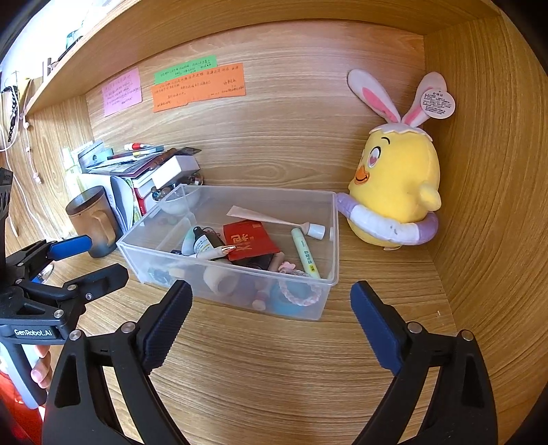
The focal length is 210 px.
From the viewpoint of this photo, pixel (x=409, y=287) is 8.9 inches away.
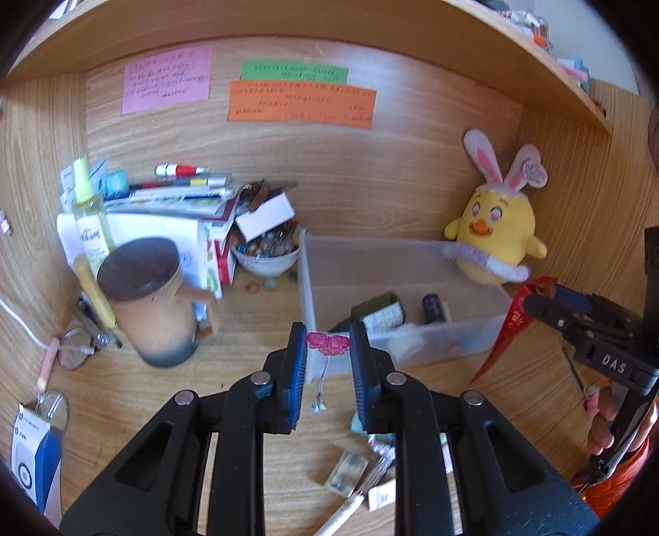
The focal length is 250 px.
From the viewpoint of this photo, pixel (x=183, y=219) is 8.4 inches away.
